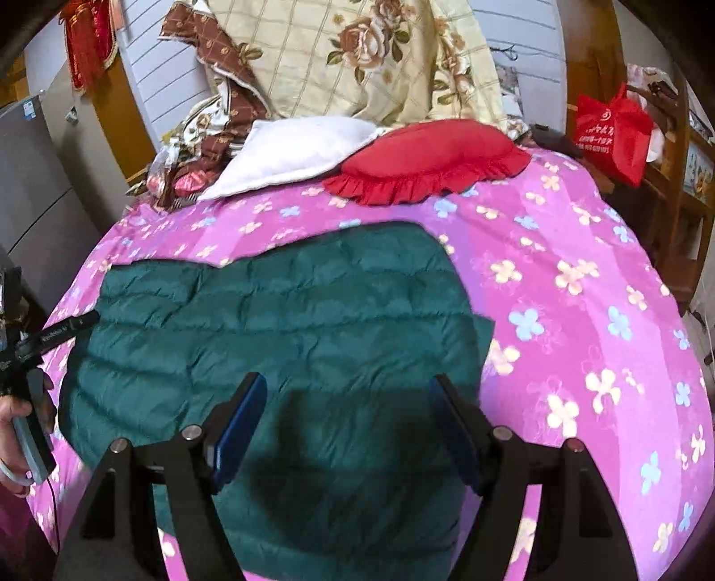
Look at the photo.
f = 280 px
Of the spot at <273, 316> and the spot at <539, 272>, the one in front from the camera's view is the spot at <273, 316>.
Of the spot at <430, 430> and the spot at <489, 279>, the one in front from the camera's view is the spot at <430, 430>.
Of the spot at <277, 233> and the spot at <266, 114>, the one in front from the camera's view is the spot at <277, 233>.
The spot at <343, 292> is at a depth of 18.3 cm.
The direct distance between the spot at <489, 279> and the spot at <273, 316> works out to 22.7 cm.
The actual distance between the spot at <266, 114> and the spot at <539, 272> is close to 87.7 cm.
